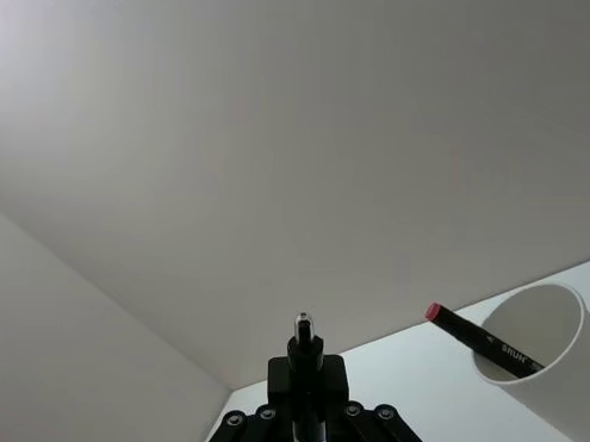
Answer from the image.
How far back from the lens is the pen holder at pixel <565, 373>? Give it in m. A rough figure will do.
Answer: Roughly 0.29 metres
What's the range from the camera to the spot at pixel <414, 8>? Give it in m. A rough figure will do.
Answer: Roughly 0.40 metres
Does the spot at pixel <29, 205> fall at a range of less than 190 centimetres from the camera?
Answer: Yes
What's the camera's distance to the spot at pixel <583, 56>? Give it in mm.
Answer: Roughly 377 millimetres
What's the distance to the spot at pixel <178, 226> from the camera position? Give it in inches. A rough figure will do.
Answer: Roughly 29 inches
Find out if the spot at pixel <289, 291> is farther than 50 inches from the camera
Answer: No
